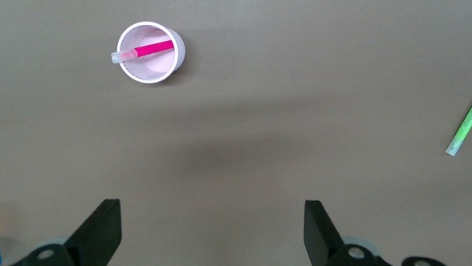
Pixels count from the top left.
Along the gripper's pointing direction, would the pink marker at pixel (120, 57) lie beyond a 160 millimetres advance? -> yep
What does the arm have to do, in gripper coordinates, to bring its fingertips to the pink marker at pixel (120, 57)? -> left 15.4 centimetres, up 8.3 centimetres and forward 29.2 centimetres
